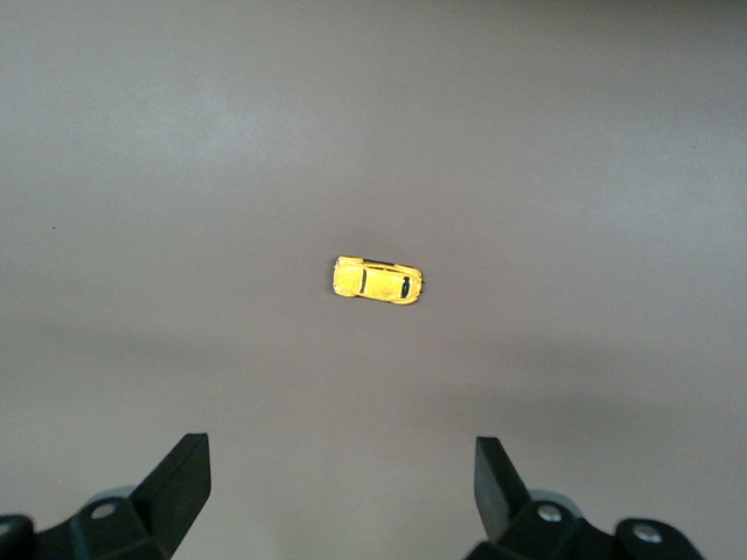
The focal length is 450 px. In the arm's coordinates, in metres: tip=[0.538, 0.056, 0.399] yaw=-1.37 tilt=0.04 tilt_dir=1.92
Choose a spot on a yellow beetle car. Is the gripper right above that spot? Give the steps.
Yellow beetle car: pixel (390, 282)
Spot straight below the gripper: (376, 295)
Offset right in the image ~ 0.016 m
Offset up in the image ~ 0.014 m
Image right, in the arm's axes = (cos(yaw), sin(yaw)) = (cos(-1.37), sin(-1.37)) = (0.199, -0.980)
Image up, in the arm's axes = (-sin(yaw), cos(yaw)) = (0.980, 0.199)
Move = offset right * image right + offset up * image up = 0.016 * (0.199, -0.980) + 0.014 * (0.980, 0.199) = (0.017, -0.013) m
New position = tip + move = (0.538, 0.056) + (0.017, -0.013) = (0.555, 0.043) m
Distance to move = sqrt(0.017**2 + (-0.013)**2) = 0.021 m
Lined up (within 0.02 m)? 0.021 >= 0.02, so no
